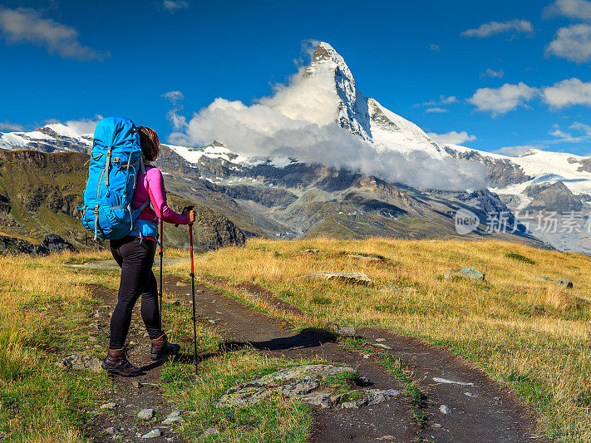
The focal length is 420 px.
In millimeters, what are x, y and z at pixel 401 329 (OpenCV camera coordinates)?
(3036, 3108, 12054)

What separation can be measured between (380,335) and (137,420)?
7291 millimetres

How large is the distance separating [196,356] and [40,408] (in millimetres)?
2468

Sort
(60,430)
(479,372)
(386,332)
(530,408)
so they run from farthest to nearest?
(386,332)
(479,372)
(530,408)
(60,430)

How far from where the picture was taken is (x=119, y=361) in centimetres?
744

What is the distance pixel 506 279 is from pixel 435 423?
69.4 ft

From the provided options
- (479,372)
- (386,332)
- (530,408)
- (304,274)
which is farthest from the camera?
(304,274)

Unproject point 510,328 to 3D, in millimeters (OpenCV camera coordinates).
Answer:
(6365, 3174, 12316)

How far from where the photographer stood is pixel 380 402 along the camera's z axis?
20.0 feet

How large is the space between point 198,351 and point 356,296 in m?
8.56

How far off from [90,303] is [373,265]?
14.5 metres

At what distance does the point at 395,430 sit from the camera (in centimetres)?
528

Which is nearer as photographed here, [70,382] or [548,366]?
[70,382]

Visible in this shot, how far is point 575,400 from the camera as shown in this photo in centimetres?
654

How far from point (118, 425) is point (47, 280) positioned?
10.1 m

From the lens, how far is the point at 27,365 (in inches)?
276

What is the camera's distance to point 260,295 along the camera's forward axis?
51.6 feet

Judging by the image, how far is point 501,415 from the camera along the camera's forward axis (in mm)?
6134

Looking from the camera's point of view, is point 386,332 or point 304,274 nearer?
point 386,332

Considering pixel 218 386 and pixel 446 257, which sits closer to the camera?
pixel 218 386

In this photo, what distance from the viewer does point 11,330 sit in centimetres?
775

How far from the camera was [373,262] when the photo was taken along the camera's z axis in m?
23.5

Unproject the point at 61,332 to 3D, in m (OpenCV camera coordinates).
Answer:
(-4.94, 2.35, 9.05)
